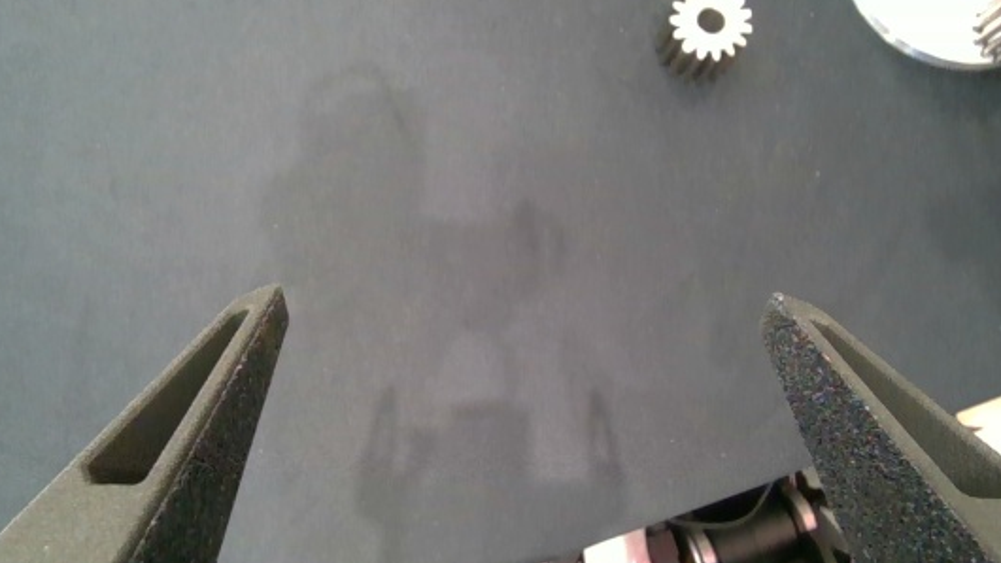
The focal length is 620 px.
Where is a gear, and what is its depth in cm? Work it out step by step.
Position in the image: (707, 31)
Endpoints: (669, 18), (744, 44)
Span in the image = √((744 - 669)² + (44 - 18)²) = 79 px
True span ≈ 4.1 cm
Depth = focal length × true span / span in the image = 620 × 4.1 / 79 = 32.2 cm
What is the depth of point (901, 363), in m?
0.33
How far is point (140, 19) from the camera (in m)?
0.33
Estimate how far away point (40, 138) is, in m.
0.33
